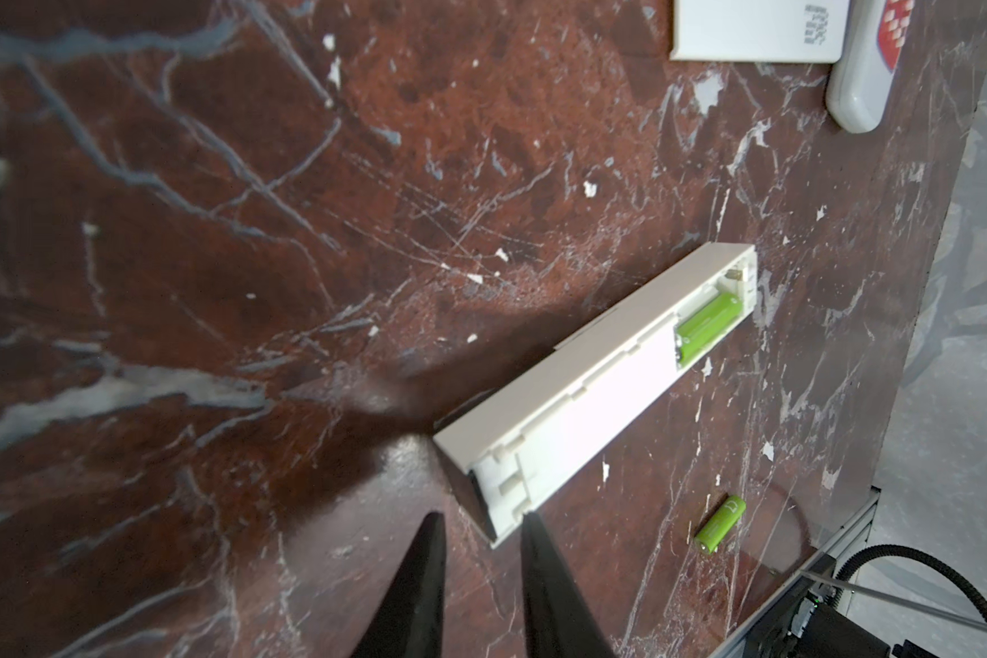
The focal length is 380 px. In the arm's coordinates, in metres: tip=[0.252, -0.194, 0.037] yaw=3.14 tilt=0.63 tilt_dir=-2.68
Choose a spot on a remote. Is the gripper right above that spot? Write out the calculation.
Remote: pixel (589, 391)
Where the gripper would land: (444, 495)
Gap right in the image ≈ 0.043 m
Gap up in the image ≈ 0.026 m
Image right, in the arm's axes = (cos(yaw), sin(yaw)) = (cos(3.14), sin(3.14)) = (-1.000, 0.002)
Image up, in the arm's axes = (-sin(yaw), cos(yaw)) = (-0.002, -1.000)
Move = gap right × image right + gap up × image up = 0.043 × (-1.000, 0.002) + 0.026 × (-0.002, -1.000) = (-0.043, -0.026) m
New position = tip + move = (0.252, -0.194) + (-0.043, -0.026) = (0.209, -0.220) m
Distance to move = √((-0.043)² + (-0.026)²) = 0.050 m
Lined up (within 0.02 m)? 0.050 ≥ 0.02, so no
